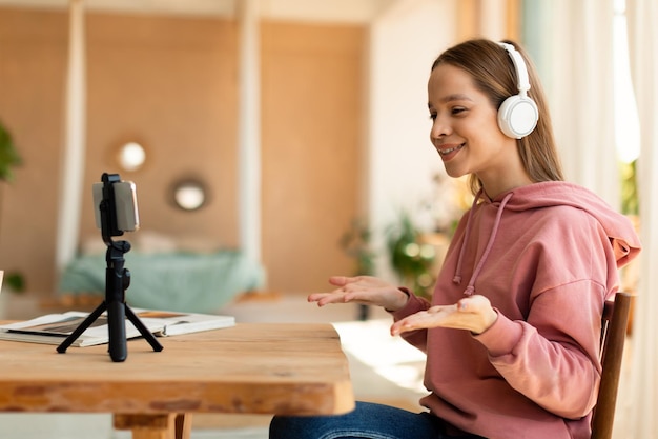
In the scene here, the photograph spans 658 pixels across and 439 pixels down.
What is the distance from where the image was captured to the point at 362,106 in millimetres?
7527

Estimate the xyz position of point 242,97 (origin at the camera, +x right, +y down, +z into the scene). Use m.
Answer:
(-0.72, -1.01, 6.55)

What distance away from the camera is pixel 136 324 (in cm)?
127

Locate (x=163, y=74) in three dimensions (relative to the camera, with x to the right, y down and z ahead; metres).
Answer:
(-1.66, -1.45, 7.91)

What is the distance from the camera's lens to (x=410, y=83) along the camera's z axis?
24.0 ft

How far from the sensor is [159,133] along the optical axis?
26.0 ft

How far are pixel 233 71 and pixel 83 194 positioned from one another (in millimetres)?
1948

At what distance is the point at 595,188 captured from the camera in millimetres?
3068

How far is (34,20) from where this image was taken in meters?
7.66

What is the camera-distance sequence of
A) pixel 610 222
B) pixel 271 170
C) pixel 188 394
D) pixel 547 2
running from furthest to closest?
1. pixel 271 170
2. pixel 547 2
3. pixel 610 222
4. pixel 188 394

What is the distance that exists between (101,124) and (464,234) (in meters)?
6.72

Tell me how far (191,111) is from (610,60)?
218 inches

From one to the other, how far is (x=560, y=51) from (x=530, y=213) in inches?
80.1

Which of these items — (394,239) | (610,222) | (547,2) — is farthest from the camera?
(394,239)

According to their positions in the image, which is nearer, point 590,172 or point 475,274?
point 475,274

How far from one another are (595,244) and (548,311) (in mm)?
171

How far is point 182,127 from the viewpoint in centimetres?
796

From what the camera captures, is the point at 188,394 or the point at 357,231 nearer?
the point at 188,394

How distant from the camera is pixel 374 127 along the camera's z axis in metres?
7.21

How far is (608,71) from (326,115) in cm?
529

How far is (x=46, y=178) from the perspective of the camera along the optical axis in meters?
7.69

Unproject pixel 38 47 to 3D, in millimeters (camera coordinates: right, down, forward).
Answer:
(-2831, -1669, 7695)

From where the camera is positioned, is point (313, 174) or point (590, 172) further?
point (313, 174)
